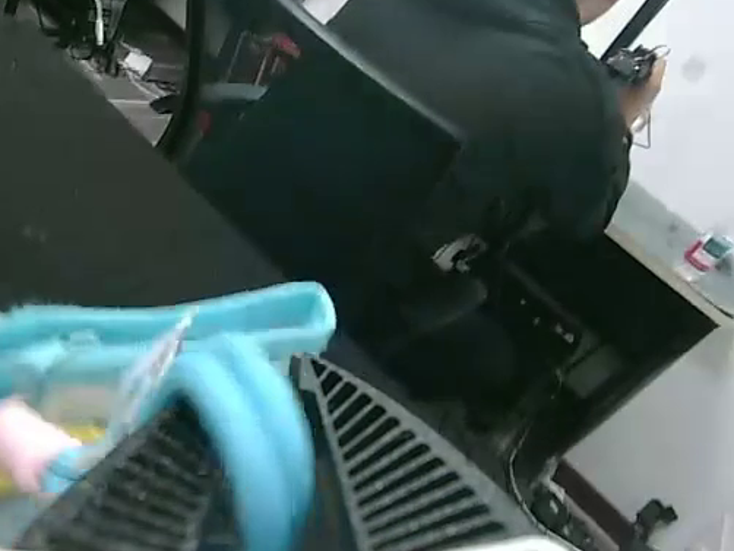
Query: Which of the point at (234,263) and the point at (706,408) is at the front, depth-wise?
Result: the point at (234,263)
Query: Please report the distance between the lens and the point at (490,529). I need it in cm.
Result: 8.7 centimetres
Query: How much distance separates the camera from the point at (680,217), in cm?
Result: 191.1 centimetres
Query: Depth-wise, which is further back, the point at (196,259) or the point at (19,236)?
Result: the point at (196,259)
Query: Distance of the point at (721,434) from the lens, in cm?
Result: 178.1 centimetres
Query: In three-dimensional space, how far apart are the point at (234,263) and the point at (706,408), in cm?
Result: 159.8 centimetres
